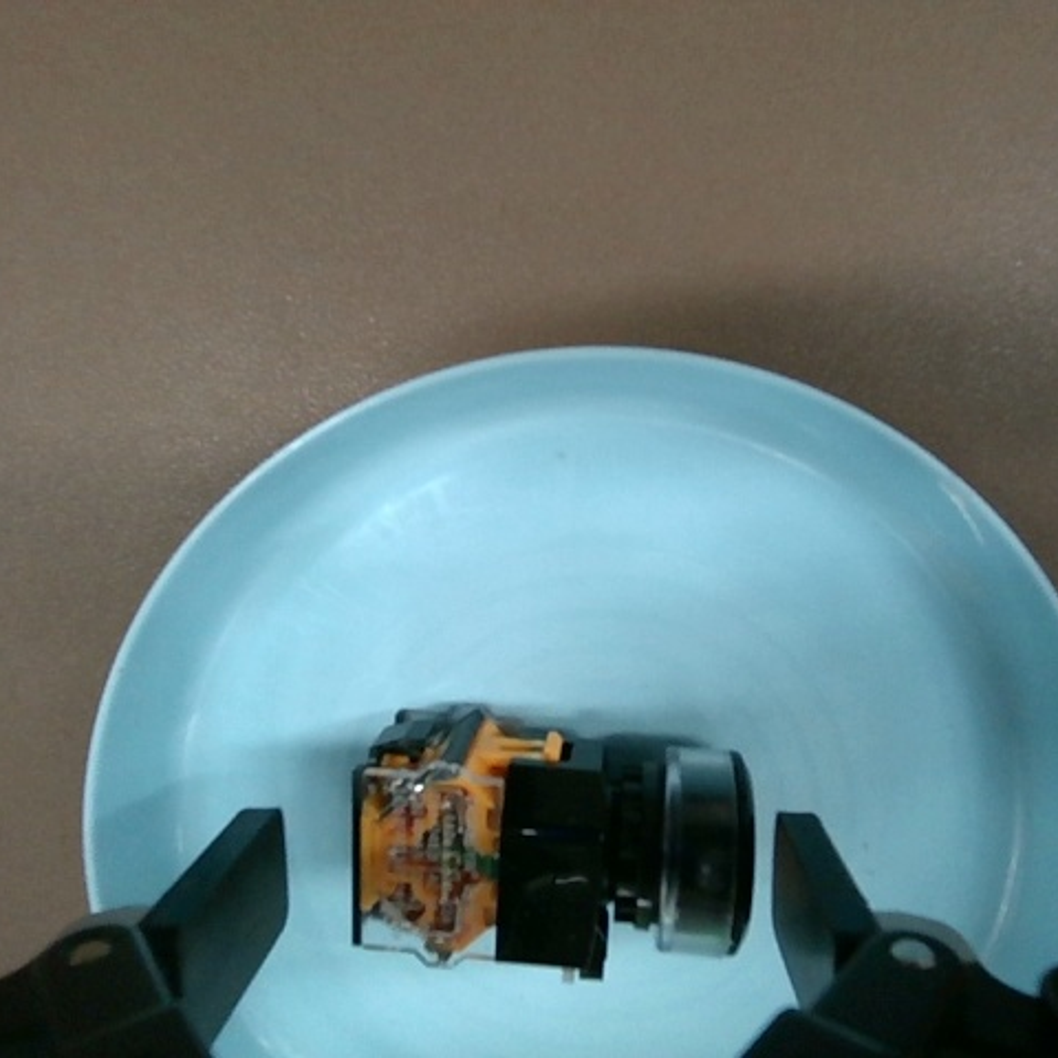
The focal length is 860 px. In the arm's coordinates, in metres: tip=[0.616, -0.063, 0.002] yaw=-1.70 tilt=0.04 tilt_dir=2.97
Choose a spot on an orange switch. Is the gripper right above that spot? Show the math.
Orange switch: pixel (468, 847)
Going straight down, the gripper lands at: (528, 861)
Error right in the image ≈ -0.007 m
Error up in the image ≈ 0.015 m
Image right, in the arm's axes = (cos(yaw), sin(yaw)) = (cos(-1.70), sin(-1.70)) = (-0.129, -0.992)
Image up, in the arm's axes = (-sin(yaw), cos(yaw)) = (0.992, -0.129)
Move = error right · image right + error up · image up = -0.007 · (-0.129, -0.992) + 0.015 · (0.992, -0.129) = (0.016, 0.005) m
New position = tip + move = (0.616, -0.063) + (0.016, 0.005) = (0.632, -0.058) m
Distance to move = √(0.016² + 0.005²) = 0.017 m
Lined up (within 0.02 m)? 0.017 < 0.02, so yes
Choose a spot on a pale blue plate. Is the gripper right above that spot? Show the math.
Pale blue plate: pixel (598, 532)
Going straight down, the gripper lands at: (528, 861)
Error right in the image ≈ 0.015 m
Error up in the image ≈ 0.063 m
Image right, in the arm's axes = (cos(yaw), sin(yaw)) = (cos(-1.70), sin(-1.70)) = (-0.129, -0.992)
Image up, in the arm's axes = (-sin(yaw), cos(yaw)) = (0.992, -0.129)
Move = error right · image right + error up · image up = 0.015 · (-0.129, -0.992) + 0.063 · (0.992, -0.129) = (0.061, -0.023) m
New position = tip + move = (0.616, -0.063) + (0.061, -0.023) = (0.677, -0.086) m
Distance to move = √(0.061² + (-0.023)²) = 0.065 m
Lined up (within 0.02 m)? 0.065 ≥ 0.02, so no
